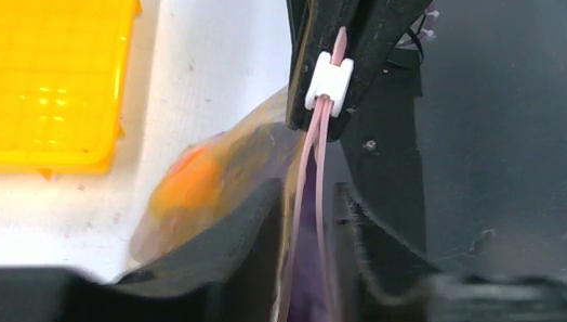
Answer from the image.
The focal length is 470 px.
### Looking at this photo, what's the depth of the pink zipper at pixel <321, 120>?
Its depth is about 12.8 centimetres.

### Distance from the spot at <128, 8> to the pink zipper at pixel <321, 120>?
About 39.2 centimetres.

### Seen from the camera, which is farther off, the spot at <212, 61> or the spot at <347, 84>?
Farther: the spot at <212, 61>

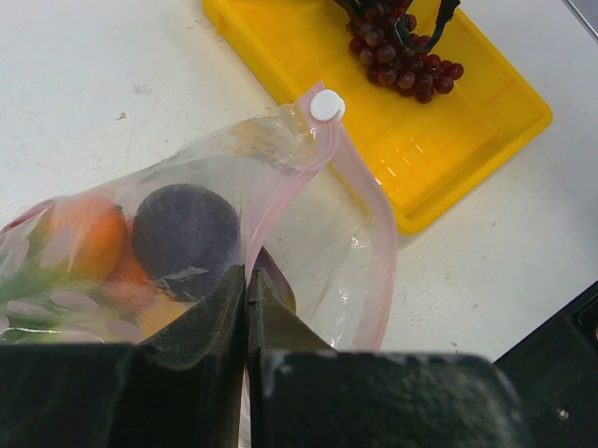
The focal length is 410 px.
### Looking at this photo, what's the depth of the zip-top bag at pixel <308, 233>?
Its depth is about 42.7 centimetres.

### Distance from the spot at <562, 316> to the zip-top bag at pixel <308, 233>?
About 30.2 centimetres.

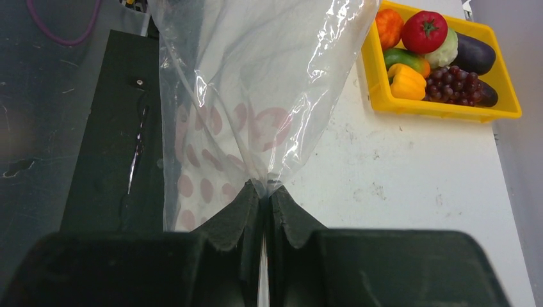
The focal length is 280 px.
### Looking at this photo, what's the depth of the yellow tray at pixel <442, 109>?
Its depth is about 54.1 centimetres.

### Distance from the yellow tray at pixel <442, 109> to the spot at <247, 112>?
About 51.5 centimetres.

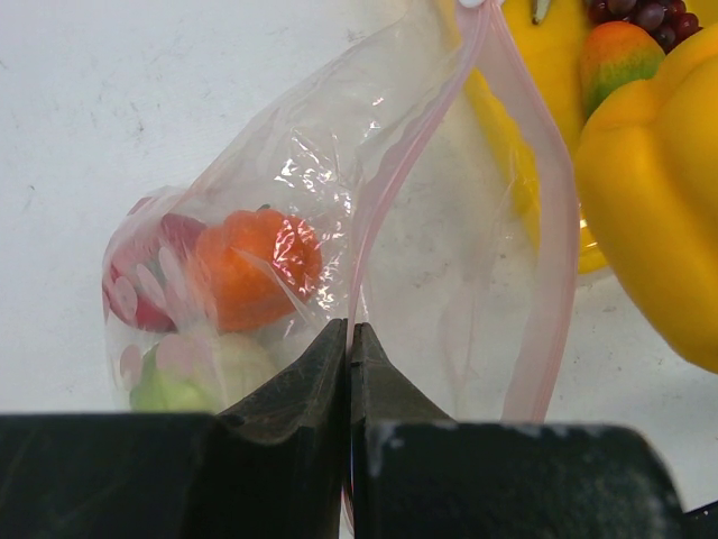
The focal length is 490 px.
### Looking at this photo, what's the depth of the zip-top bag at pixel <423, 248>?
Its depth is about 38.0 centimetres.

### Distance from the zip-top bag at pixel <423, 248> to the spot at <659, 441>?
About 22.8 centimetres.

